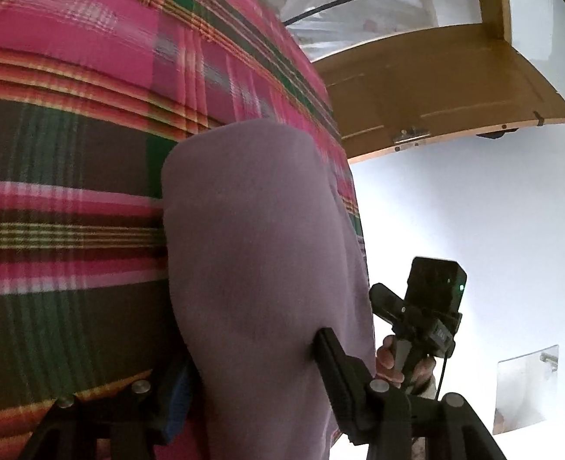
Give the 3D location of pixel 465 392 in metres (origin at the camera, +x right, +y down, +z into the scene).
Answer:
(0.980, 0.784, 0.951)

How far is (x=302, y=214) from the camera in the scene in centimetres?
13.0

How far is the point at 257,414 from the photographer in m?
0.095

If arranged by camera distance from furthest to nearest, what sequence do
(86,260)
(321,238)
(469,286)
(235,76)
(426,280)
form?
(469,286) → (426,280) → (235,76) → (321,238) → (86,260)

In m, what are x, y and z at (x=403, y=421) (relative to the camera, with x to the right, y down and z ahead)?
(0.036, 0.053, 0.056)

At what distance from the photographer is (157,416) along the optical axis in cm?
6.1

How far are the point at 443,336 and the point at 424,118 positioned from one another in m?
1.233

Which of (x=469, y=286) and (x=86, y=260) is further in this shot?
(x=469, y=286)

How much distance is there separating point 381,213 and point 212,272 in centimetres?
143.0

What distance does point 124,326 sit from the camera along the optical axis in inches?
3.56

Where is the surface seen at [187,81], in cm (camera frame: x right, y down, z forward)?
(-6.4, -10.8, 16.0)

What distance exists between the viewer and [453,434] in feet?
0.161

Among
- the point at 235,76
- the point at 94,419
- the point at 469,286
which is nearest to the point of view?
the point at 94,419

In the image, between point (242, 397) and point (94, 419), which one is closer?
point (94, 419)

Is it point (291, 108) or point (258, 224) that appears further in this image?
point (291, 108)

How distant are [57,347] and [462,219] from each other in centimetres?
153.1

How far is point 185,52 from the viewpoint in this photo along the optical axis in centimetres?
16.4

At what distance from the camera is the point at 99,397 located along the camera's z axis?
0.069m

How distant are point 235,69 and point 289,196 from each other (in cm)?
17.9

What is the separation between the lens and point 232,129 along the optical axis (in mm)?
125

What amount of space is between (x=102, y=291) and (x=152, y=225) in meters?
0.041

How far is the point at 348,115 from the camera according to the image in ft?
4.570

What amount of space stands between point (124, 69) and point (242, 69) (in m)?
0.154
